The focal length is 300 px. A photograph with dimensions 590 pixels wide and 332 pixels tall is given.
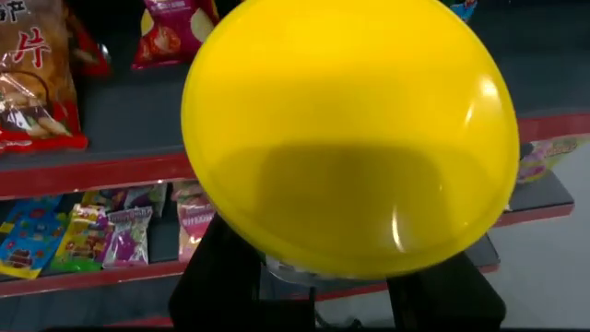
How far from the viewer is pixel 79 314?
3.217 feet

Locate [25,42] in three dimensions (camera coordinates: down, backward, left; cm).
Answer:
(-15.8, -36.7, 32.6)

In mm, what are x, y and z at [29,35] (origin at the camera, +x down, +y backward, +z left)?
(-168, -369, 324)

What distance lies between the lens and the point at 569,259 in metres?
1.236

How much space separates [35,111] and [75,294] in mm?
903

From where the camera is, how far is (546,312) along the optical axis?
1140 millimetres

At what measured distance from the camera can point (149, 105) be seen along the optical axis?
1.395 ft

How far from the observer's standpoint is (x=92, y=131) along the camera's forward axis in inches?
15.60

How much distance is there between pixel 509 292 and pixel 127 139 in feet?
4.615

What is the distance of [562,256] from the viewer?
4.064ft

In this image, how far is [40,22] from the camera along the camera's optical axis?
1.234 ft

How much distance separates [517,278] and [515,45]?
105.6cm

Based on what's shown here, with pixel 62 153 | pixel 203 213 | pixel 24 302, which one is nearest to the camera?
pixel 62 153

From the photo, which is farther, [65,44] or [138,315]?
[138,315]

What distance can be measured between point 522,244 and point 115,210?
150.4 centimetres

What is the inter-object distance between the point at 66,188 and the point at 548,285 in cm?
160.1

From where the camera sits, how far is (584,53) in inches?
20.17

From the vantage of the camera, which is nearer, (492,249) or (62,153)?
(62,153)

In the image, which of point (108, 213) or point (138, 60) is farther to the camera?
point (108, 213)

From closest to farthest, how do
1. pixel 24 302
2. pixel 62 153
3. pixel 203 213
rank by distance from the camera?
1. pixel 62 153
2. pixel 203 213
3. pixel 24 302

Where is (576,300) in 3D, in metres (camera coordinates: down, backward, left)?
(0.503, -1.162, -1.116)

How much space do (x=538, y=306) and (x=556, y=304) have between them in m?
0.076

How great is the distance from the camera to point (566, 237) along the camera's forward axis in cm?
127.5
